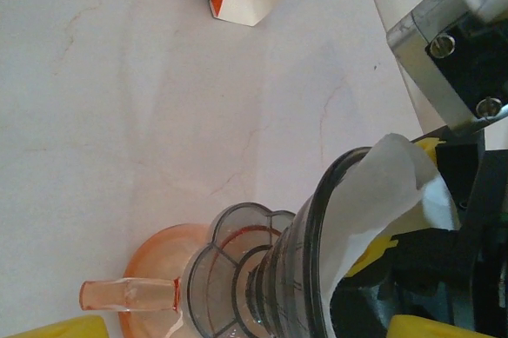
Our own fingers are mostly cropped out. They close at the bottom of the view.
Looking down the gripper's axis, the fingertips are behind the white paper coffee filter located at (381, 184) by 0.02m.
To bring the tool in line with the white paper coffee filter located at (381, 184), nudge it right.
